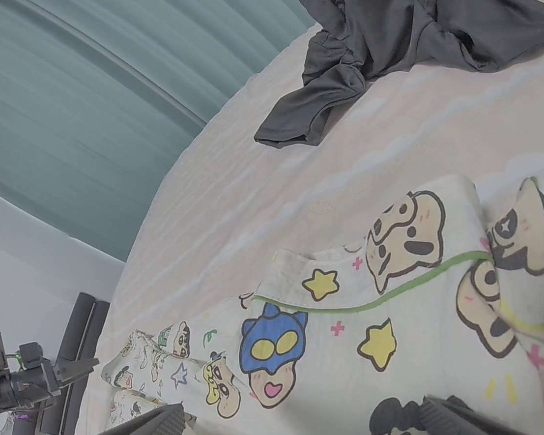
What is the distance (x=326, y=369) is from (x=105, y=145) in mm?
1964

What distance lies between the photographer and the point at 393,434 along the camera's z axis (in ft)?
0.217

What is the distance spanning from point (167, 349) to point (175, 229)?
0.337 meters

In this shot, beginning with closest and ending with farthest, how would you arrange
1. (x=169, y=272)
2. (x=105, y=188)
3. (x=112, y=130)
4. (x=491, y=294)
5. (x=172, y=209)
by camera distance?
(x=491, y=294) → (x=169, y=272) → (x=172, y=209) → (x=112, y=130) → (x=105, y=188)

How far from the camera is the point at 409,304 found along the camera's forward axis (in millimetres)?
92

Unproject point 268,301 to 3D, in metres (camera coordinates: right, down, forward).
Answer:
(-0.002, 0.049, 0.146)

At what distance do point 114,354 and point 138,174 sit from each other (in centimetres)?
153.9

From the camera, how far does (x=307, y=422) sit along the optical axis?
0.289 ft

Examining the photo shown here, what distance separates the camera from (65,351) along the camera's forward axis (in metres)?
1.511

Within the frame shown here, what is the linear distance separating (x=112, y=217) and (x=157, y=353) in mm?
2162

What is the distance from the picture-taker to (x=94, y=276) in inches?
80.96

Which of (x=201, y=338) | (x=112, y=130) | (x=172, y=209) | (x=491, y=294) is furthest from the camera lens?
(x=112, y=130)

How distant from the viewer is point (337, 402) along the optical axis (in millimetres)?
88

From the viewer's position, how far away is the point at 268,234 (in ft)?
0.768

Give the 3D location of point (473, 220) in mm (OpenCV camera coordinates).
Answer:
(80, -3, 85)

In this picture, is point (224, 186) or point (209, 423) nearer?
point (209, 423)

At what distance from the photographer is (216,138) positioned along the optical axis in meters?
0.786

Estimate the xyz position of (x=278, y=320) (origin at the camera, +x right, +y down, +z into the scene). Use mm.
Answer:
(3, 58, 137)

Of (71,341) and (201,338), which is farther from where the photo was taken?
(71,341)

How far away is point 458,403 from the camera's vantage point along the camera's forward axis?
5.6cm

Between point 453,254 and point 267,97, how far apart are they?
0.603m

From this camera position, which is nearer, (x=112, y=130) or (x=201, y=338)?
(x=201, y=338)

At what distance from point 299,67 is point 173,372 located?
63.0 centimetres
